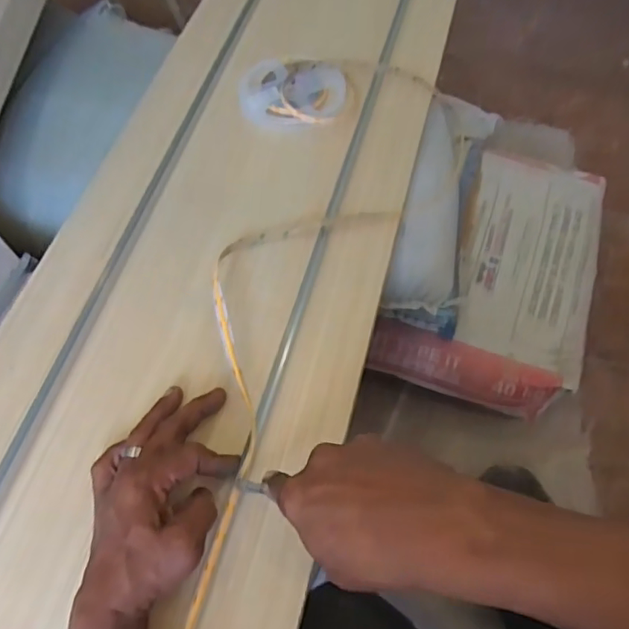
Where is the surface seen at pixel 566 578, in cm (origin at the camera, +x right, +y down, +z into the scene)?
(10.6, 11.1, 22.7)

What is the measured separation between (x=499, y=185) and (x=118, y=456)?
603 millimetres

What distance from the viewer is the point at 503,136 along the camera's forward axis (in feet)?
3.148

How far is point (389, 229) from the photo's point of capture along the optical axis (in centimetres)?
54.5

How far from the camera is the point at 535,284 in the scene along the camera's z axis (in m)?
0.698

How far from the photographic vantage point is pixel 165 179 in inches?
22.92

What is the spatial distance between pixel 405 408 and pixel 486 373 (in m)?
0.129

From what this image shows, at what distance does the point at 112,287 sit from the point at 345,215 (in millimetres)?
240

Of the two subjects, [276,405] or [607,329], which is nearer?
[276,405]

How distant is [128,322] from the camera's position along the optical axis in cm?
50.7

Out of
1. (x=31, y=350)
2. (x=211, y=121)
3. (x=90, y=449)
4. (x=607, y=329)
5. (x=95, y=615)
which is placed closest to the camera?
(x=95, y=615)

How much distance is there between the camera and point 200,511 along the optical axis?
379mm

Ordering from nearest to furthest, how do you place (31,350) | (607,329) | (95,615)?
(95,615) < (31,350) < (607,329)

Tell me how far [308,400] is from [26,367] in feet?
0.854

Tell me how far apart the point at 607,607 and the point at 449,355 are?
458 mm

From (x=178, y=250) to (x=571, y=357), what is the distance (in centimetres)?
48.8

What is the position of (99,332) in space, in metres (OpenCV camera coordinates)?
(-0.198, 0.016, 0.499)

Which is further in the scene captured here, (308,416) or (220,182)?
(220,182)

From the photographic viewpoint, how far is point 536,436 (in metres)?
0.737

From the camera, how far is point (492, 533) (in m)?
0.241

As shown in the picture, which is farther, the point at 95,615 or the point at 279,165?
the point at 279,165

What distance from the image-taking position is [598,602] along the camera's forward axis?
0.722 feet

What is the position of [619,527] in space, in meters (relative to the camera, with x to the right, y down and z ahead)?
(0.127, 0.089, 0.226)
